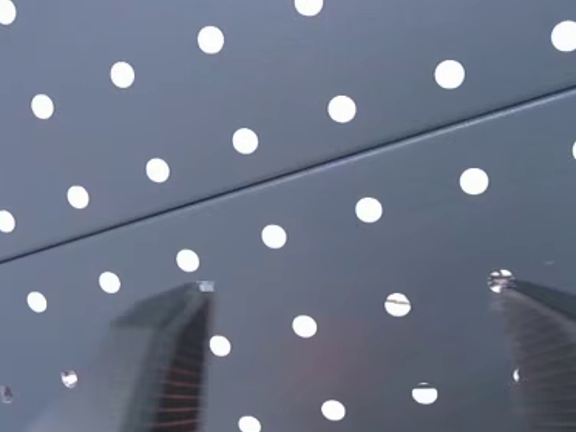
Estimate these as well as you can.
the spot at pixel (355,215) z distance from camera (cm) = 15.7
the spot at pixel (218,226) z-depth (cm) = 16.9
measured depth of the spot at pixel (155,275) (cm) = 17.6
